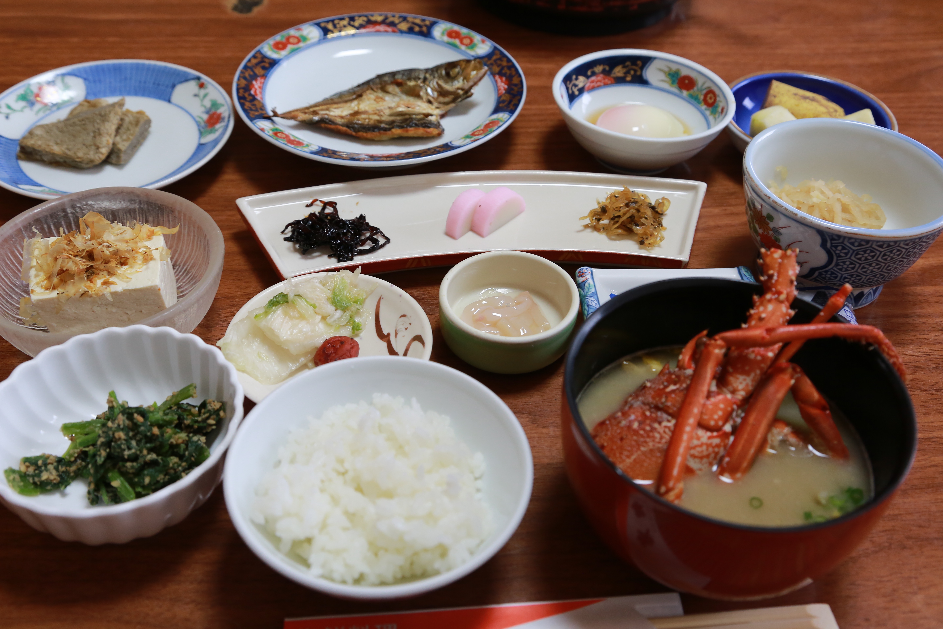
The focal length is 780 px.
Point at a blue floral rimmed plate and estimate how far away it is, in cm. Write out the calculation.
Pixel: (360, 61)
Endpoints: (233, 84), (524, 87)
Size in the image = sqrt((524 - 233)**2 + (87 - 84)**2) = 291 px
Real size ~ 19.1 cm
Depth = focal length * real size / size in the image = 780 * 19.1 / 291 = 51.2 cm
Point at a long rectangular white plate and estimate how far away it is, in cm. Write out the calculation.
Pixel: (436, 197)
Endpoints: (247, 223), (696, 216)
Size in the image = sqrt((696 - 247)**2 + (223 - 216)**2) = 449 px
Real size ~ 23.8 cm
Depth = focal length * real size / size in the image = 780 * 23.8 / 449 = 41.3 cm
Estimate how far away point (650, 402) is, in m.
0.278
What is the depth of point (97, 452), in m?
0.280
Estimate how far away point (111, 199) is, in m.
0.391
